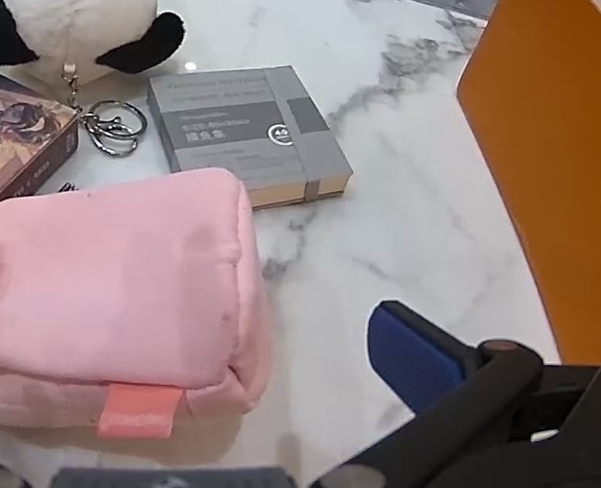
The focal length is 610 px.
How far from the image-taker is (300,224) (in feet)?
0.936

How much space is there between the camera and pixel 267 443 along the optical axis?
0.221 m

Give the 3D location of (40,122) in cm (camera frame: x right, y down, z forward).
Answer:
(-11.2, -5.2, 24.8)

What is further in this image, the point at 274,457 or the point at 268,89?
the point at 268,89

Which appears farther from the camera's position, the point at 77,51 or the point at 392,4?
the point at 392,4

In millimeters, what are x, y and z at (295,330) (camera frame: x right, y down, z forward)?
(-1, 35, 252)

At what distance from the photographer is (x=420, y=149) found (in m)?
0.340

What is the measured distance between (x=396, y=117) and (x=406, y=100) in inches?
0.77

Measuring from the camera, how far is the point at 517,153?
322mm

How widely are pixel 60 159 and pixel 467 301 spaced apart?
0.200m

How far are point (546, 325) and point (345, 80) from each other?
0.595 ft

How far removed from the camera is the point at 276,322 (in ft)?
0.826

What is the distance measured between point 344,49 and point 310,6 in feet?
0.164

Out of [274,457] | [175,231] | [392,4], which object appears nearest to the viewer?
[175,231]

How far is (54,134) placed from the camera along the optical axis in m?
0.246

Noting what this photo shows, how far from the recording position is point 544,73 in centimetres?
29.5

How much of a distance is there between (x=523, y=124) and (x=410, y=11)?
0.162 meters

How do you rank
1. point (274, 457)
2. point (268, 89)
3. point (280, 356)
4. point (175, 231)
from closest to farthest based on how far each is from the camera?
point (175, 231)
point (274, 457)
point (280, 356)
point (268, 89)

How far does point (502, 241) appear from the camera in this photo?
31.5 cm

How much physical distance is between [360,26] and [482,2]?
112.1cm

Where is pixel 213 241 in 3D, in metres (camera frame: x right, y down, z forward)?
(-0.027, -0.001, 0.194)

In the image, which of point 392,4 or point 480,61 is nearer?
point 480,61

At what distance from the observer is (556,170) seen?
28.9cm
